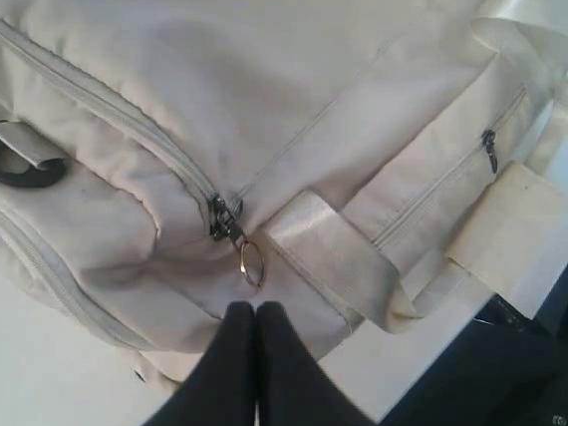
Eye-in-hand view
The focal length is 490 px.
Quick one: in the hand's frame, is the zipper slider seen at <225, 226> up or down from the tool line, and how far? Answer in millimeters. down by 38
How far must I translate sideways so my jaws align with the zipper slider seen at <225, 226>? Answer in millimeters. left by 14
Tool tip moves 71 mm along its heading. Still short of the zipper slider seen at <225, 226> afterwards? Yes
